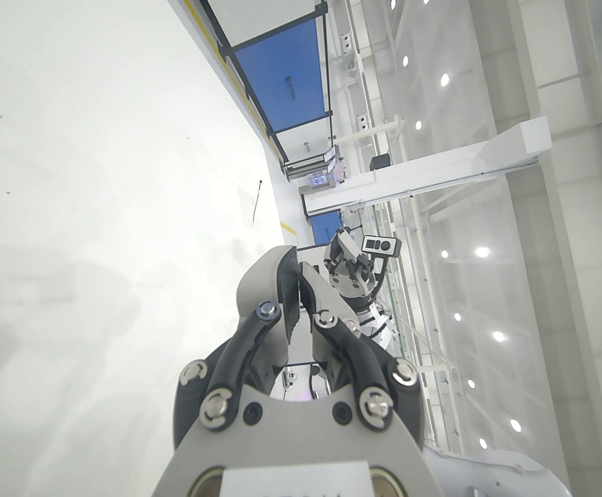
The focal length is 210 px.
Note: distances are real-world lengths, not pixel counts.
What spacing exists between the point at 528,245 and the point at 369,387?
3.814m

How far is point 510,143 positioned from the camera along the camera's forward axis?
226.4cm

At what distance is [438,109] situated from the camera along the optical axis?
126.99 inches

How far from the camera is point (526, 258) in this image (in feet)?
8.641

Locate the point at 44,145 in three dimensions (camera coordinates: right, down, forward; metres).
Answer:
(-0.163, -0.070, 0.137)

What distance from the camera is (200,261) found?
0.278 meters

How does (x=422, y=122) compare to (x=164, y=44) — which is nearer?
(x=164, y=44)

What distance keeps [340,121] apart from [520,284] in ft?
11.827

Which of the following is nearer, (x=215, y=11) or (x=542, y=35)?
(x=215, y=11)

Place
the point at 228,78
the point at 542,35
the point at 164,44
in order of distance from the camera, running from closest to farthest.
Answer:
the point at 164,44
the point at 228,78
the point at 542,35

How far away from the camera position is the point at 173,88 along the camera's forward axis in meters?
0.279

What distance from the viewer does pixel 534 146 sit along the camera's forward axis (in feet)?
6.992

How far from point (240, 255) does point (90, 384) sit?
26.4 centimetres

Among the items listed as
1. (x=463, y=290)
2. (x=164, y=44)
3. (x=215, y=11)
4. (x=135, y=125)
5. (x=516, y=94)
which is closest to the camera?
(x=135, y=125)

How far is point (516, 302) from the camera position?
280.1cm

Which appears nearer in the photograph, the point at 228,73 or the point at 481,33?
the point at 228,73

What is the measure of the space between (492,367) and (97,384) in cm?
481.3

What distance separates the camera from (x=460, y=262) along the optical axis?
3.514 meters

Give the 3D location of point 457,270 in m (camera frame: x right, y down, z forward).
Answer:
(2.781, 0.310, 3.595)

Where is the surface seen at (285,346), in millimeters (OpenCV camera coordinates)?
(-4, 42, 94)

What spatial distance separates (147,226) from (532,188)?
3786 millimetres

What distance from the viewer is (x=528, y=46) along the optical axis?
2.213 m

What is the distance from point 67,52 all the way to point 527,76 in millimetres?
3863
